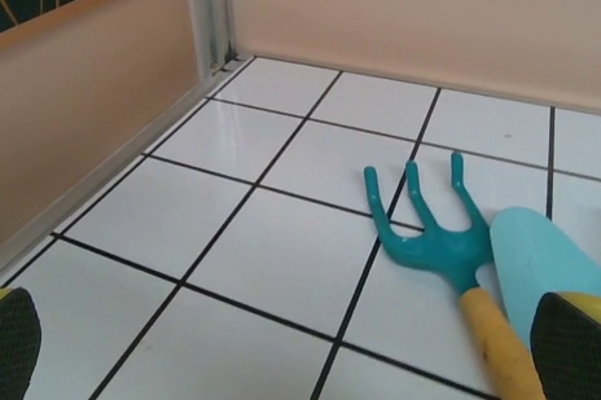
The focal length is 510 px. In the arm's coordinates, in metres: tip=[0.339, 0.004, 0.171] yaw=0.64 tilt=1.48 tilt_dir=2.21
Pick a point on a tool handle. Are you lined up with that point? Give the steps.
Tool handle: pixel (510, 368)
Spot straight below the gripper: below the picture
Offset right in the picture ≈ 0.106 m
Offset up in the picture ≈ 0.083 m
Picture right, in the arm's axes = (cos(yaw), sin(yaw)) = (cos(0.64), sin(0.64)) = (0.802, 0.597)
Picture up, in the arm's axes = (-sin(yaw), cos(yaw)) = (-0.597, 0.802)
Move = offset right · picture right + offset up · picture up = 0.106 · (0.802, 0.597) + 0.083 · (-0.597, 0.802) = (0.035, 0.130) m
Target = tip + move = (0.339, 0.004) + (0.035, 0.130) = (0.374, 0.134) m
Distance to move = √(0.035² + 0.130²) = 0.135 m
Lined up (within 0.02 m)? 0.135 ≥ 0.02, so no
